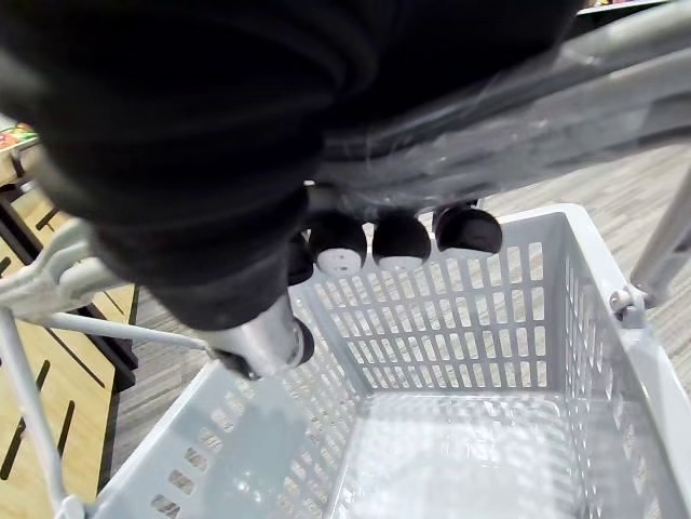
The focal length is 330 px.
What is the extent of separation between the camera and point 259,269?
0.069 m

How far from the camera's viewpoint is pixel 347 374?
393mm

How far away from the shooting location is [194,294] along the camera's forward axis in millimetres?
68

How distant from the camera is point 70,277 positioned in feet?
0.363

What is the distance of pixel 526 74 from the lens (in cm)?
6.2

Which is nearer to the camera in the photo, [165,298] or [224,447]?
[165,298]

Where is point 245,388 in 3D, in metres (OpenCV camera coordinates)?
(-0.074, 0.094, 0.265)

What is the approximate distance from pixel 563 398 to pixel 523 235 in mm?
176

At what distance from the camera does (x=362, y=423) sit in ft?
1.252

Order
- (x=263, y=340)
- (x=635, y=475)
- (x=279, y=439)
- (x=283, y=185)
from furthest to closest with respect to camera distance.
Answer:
(x=279, y=439), (x=635, y=475), (x=263, y=340), (x=283, y=185)

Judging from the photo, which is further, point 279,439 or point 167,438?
point 279,439

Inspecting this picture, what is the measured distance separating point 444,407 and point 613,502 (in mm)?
179

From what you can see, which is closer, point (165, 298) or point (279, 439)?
point (165, 298)

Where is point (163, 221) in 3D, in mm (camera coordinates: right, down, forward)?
(-29, -9, 54)

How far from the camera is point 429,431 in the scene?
34.4 centimetres

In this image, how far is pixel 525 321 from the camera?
0.286 metres

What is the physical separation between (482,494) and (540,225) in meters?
0.236

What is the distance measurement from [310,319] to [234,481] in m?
0.155

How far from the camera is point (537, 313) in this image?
27.9 centimetres

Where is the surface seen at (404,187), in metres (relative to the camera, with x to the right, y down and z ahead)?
(0.018, -0.023, 0.087)

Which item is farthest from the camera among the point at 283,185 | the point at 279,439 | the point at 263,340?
the point at 279,439

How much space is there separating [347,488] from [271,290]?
33.4cm

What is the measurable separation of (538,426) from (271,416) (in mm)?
248
